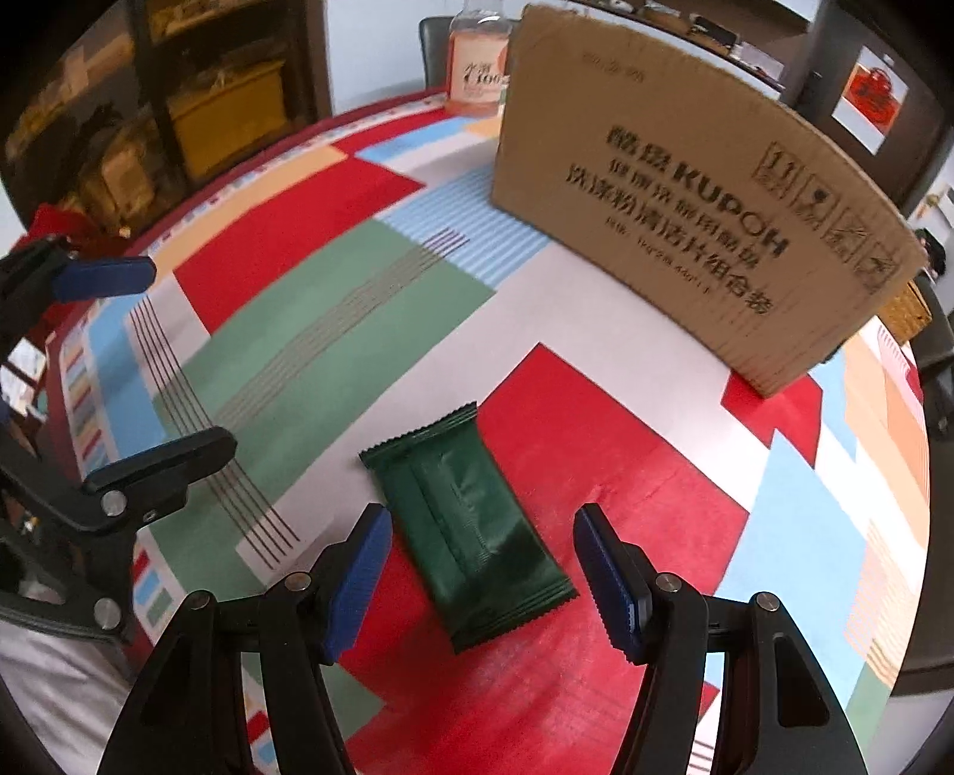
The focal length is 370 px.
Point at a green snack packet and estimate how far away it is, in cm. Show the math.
Pixel: (468, 529)
Opposite edges: (410, 554), (518, 501)
Size in pixels = sqrt((518 - 410)**2 + (554 - 501)**2) = 120 px
Actual size ~ 4.7 cm
Distance from the camera = focal length * actual size / size in pixels = 370 * 4.7 / 120 = 14.5 cm
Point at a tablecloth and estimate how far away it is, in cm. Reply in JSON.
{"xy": [333, 309], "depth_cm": 18.5}
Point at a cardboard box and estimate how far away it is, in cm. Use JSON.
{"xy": [685, 208], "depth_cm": 14.2}
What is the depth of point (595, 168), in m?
0.159
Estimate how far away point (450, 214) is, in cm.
22.7
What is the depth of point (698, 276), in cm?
16.7
